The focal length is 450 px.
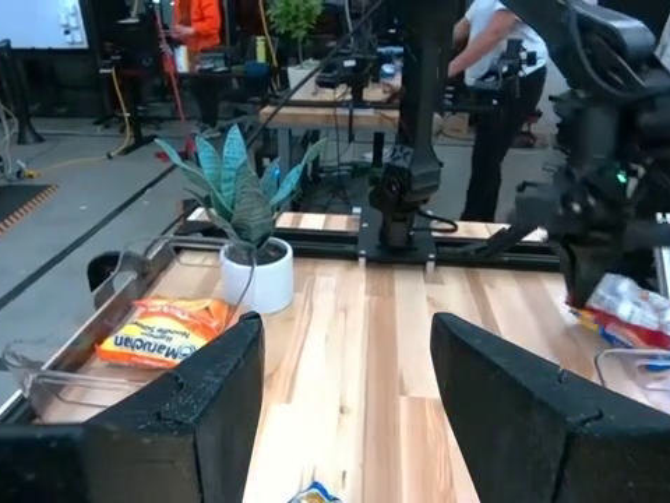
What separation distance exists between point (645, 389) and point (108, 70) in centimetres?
467.8

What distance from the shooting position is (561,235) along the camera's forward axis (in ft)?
1.558

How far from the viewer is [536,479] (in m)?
0.067

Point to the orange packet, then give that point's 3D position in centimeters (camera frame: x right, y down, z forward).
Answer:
[159, 336], at (-19.6, 9.4, 49.0)

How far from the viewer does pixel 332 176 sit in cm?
319.3

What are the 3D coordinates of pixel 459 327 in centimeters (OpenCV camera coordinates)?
(2.6, 1.6, 9.6)

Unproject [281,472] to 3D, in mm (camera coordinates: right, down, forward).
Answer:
(-48, 194, 391)

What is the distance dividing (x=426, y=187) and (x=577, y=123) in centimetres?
25.2

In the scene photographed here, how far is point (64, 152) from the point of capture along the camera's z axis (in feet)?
13.364

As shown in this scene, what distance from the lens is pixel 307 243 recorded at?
77.5cm

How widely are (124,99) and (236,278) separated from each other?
4368mm

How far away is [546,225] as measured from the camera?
0.453 m

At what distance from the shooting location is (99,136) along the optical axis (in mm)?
4665

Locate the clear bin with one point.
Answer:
(66,376)

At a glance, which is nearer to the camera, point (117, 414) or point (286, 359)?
point (117, 414)

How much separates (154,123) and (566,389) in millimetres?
5109

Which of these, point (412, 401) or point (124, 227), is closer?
point (412, 401)

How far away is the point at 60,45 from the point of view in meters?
4.221

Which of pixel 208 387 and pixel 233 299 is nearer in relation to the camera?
pixel 208 387
